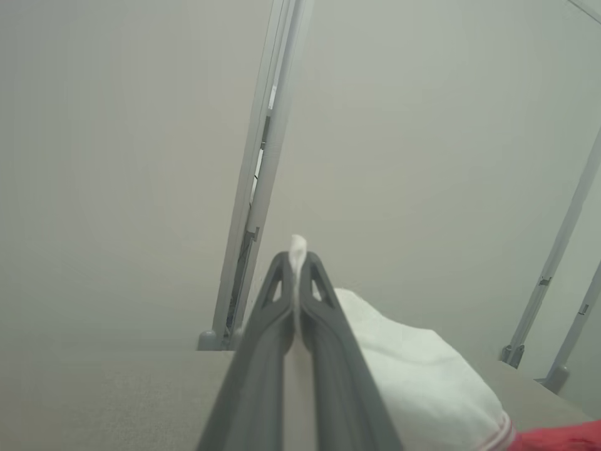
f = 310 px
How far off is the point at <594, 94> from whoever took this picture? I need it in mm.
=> 871 mm
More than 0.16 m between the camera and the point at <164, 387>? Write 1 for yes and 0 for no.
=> 1
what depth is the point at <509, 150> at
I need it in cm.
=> 83.9 cm
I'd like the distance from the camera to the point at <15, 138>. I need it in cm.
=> 49.8 cm
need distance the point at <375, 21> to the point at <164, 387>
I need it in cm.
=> 75.2 cm
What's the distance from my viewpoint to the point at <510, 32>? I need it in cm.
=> 72.5 cm
